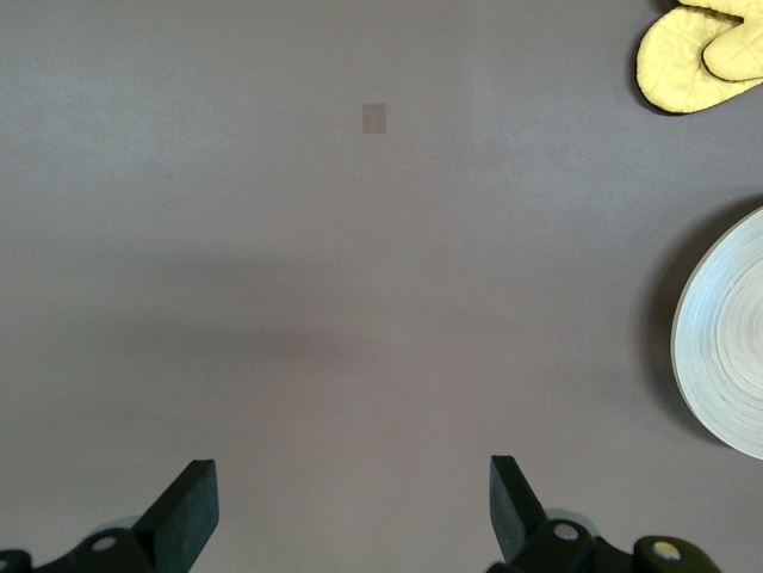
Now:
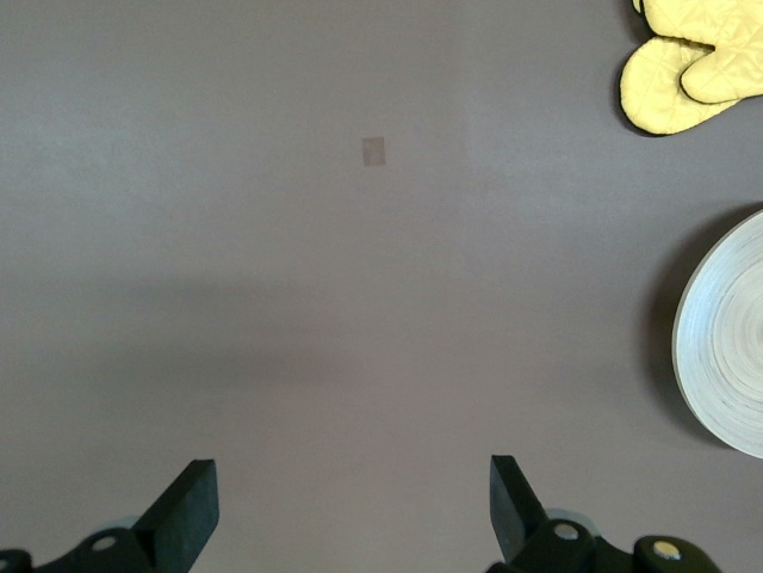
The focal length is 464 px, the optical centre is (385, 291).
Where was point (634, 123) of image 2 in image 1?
[649, 99]
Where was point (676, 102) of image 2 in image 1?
[696, 78]
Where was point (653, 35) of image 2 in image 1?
[677, 4]
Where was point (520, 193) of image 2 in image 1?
[523, 169]
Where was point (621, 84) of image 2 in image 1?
[638, 56]
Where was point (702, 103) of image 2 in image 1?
[725, 80]
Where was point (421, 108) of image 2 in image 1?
[425, 74]
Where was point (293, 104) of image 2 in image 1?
[295, 65]
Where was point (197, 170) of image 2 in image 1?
[195, 129]
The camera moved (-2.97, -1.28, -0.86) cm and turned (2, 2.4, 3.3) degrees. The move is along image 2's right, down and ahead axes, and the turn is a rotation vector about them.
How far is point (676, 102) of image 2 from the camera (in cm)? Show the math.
Same point in image 1: (696, 78)
Lens distortion: small
With the camera's turn undone = (696, 78) rotated by (-2, -2.4, -3.3) degrees = (652, 86)
Disparity in x = 652 − 676 = -24 px
Pixels from centre = 652 − 385 = 267 px
Depth = (focal length × move right − pixels from centre × move ahead) / disparity = (464 × (-2.97) − 267 × (-0.86)) / (-24) = (-1378.08 − (-229.62)) / (-24) = -1148.46 / (-24) = 47.9 cm
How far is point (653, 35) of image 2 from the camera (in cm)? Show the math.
Same point in image 1: (677, 4)
Lens distortion: small
With the camera's turn undone = (677, 4) rotated by (-2, -2.4, -3.3) degrees = (629, 17)
Disparity in x = 629 − 653 = -24 px
Pixels from centre = 629 − 385 = 244 px
Depth = (focal length × move right − pixels from centre × move ahead) / disparity = (464 × (-2.97) − 244 × (-0.86)) / (-24) = (-1378.08 − (-209.84)) / (-24) = -1168.24 / (-24) = 48.7 cm
